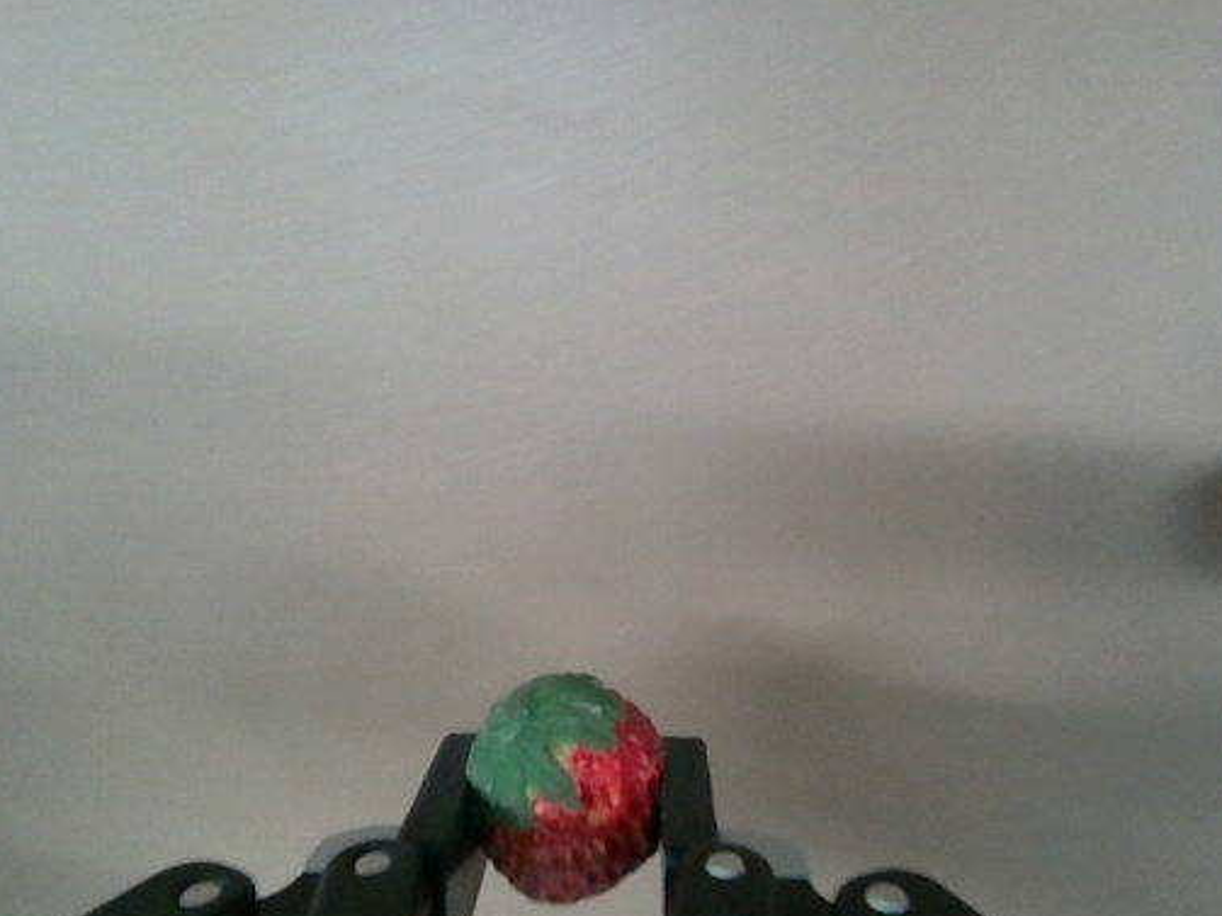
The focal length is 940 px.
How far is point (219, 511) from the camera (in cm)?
24.8
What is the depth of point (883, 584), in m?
0.225
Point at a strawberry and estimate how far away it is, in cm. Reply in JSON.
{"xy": [567, 756], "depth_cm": 13.7}
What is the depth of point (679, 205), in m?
0.217
